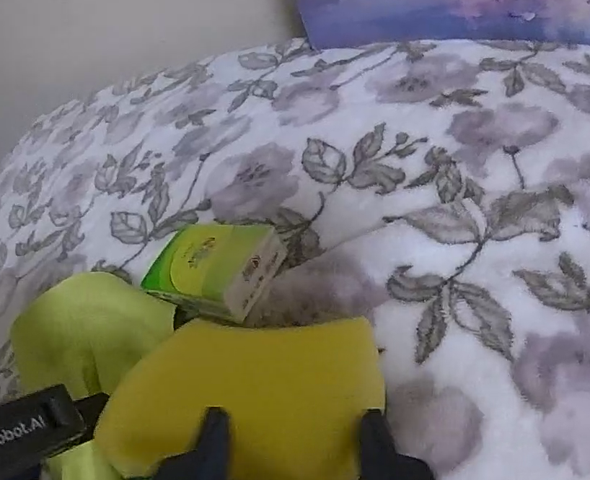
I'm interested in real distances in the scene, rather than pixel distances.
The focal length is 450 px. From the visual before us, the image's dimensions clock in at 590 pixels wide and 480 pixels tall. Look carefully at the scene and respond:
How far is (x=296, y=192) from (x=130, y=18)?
15.22 inches

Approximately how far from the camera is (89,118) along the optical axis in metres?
0.496

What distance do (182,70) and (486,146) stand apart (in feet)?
1.151

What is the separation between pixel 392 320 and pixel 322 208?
8.2 cm

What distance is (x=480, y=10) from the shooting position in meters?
0.284

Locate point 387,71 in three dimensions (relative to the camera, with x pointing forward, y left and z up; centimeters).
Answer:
(30.9, -6.8, 12.6)

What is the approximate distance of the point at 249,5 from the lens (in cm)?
42.3

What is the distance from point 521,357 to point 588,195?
86 mm

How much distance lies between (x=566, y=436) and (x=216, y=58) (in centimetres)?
45.1

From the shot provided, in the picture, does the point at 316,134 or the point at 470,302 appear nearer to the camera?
the point at 470,302

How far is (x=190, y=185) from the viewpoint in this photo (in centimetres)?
30.8

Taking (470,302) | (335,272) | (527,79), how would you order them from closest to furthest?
(470,302) < (335,272) < (527,79)

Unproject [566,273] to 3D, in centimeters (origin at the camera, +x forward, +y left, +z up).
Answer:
(16.7, -11.8, -1.1)

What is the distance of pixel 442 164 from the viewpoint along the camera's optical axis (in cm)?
23.2

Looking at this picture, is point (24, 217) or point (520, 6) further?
point (24, 217)

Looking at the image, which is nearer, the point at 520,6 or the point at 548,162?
the point at 548,162

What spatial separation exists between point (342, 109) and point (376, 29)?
0.099 meters

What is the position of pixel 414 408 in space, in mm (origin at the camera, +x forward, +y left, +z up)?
(159, -47, -65)

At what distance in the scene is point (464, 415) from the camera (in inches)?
5.90

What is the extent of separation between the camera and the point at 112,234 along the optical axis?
310 mm

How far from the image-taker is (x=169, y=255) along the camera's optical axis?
0.229m

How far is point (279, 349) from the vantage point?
14.7cm

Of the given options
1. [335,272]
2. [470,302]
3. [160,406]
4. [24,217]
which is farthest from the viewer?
[24,217]
